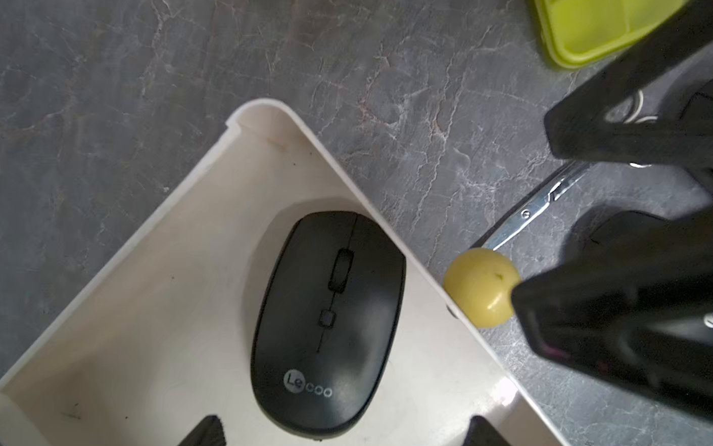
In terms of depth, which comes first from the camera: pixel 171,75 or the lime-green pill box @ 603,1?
The lime-green pill box @ 603,1.
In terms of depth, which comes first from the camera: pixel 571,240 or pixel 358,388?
Pixel 358,388.
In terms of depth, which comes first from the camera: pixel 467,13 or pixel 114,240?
Pixel 467,13.
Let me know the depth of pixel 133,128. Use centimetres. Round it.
24cm.
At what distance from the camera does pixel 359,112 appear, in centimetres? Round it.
23cm.
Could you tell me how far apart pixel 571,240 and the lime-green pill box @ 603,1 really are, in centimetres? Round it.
12cm.
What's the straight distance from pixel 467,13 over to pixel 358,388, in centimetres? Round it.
21cm.
